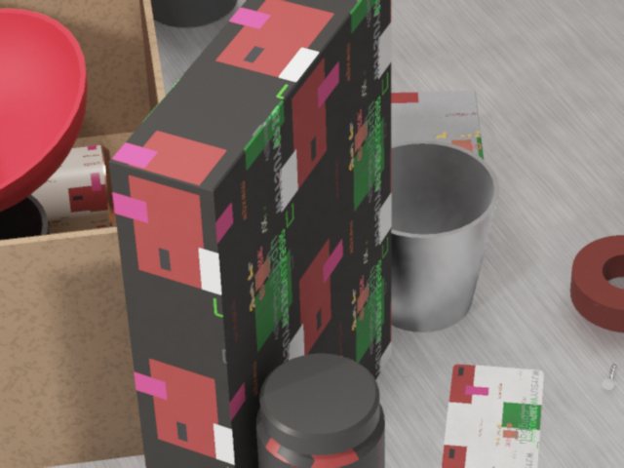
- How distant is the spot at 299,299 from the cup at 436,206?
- 9.1 inches
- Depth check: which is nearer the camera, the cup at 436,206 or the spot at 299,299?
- the spot at 299,299
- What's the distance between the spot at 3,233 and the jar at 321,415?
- 11.8 inches
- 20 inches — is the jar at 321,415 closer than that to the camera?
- no
